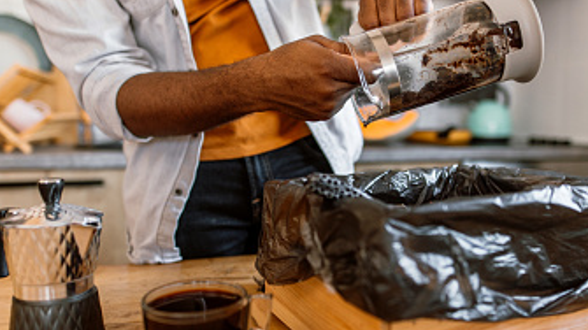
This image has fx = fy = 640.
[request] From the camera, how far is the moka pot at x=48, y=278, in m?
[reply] 0.558 meters
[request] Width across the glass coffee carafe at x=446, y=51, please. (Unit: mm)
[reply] 89 millimeters
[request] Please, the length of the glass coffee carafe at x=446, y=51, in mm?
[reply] 206 millimeters
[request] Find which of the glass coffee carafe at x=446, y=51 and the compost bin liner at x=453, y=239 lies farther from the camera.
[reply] the glass coffee carafe
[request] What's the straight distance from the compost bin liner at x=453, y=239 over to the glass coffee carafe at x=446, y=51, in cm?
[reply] 23.2 centimeters
